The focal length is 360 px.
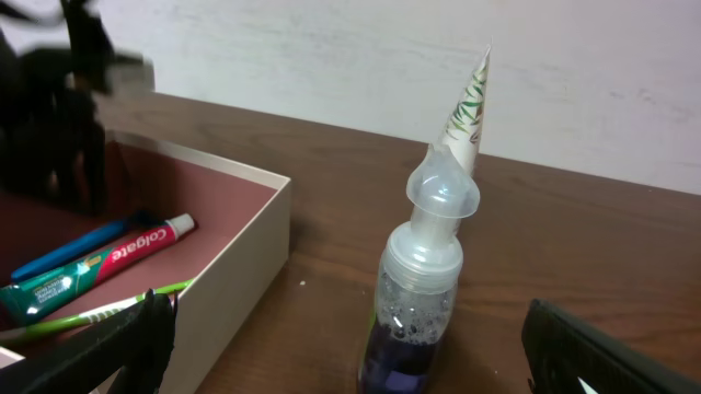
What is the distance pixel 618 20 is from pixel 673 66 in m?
0.103

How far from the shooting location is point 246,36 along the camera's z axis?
56.1 cm

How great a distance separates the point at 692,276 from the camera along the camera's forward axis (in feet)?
1.300

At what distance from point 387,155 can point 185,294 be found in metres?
0.406

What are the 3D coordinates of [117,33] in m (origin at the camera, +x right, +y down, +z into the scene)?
(-0.391, -0.277, 0.600)

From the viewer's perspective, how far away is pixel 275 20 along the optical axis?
0.539 metres

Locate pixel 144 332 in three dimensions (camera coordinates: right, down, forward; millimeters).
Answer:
(-46, 31, 81)

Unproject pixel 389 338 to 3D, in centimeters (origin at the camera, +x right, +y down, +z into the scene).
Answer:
(2.2, 7.6, 18.8)

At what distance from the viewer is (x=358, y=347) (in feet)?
0.908

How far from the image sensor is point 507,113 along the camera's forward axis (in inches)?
21.63

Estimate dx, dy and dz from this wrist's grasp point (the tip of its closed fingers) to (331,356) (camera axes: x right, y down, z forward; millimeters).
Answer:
(-12, 87, 174)

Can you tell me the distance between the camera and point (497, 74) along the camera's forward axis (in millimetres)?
522

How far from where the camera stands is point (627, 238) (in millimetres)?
445

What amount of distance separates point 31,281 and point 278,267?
18.7cm

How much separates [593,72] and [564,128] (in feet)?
0.282

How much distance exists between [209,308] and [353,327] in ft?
0.399

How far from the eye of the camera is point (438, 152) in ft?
0.571

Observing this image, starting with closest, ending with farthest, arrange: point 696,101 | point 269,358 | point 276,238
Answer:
point 269,358 < point 276,238 < point 696,101

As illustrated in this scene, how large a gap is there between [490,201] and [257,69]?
418 mm

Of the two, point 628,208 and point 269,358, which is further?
point 628,208

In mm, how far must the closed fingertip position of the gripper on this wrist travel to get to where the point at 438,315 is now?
101

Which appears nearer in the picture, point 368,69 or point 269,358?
point 269,358

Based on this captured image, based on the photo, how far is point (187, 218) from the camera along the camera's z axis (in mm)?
353

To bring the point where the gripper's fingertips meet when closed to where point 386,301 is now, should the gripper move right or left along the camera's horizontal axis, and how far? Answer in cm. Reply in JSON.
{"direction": "right", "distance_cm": 2.1}

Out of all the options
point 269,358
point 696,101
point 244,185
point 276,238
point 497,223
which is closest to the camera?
point 269,358

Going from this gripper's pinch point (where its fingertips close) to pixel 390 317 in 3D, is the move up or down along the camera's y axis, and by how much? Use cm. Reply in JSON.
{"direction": "down", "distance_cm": 2.9}

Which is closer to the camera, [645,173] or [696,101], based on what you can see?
[696,101]
